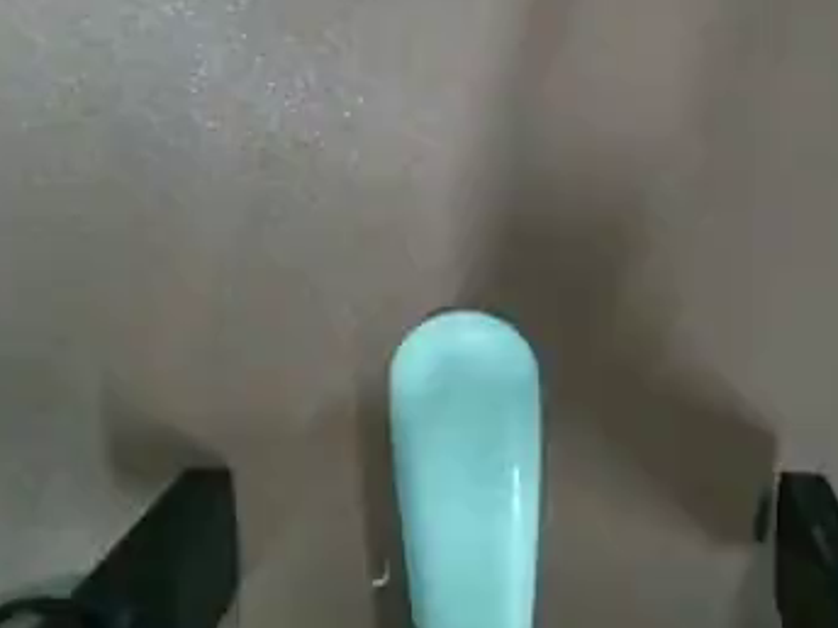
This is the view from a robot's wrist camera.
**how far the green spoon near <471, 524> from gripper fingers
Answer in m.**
0.019

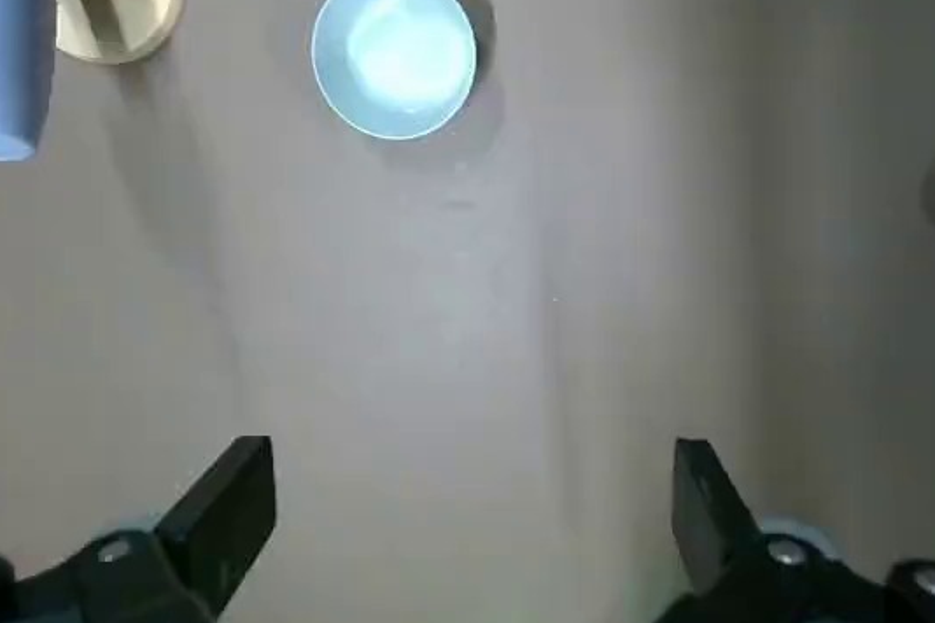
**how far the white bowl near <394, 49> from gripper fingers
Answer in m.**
0.417

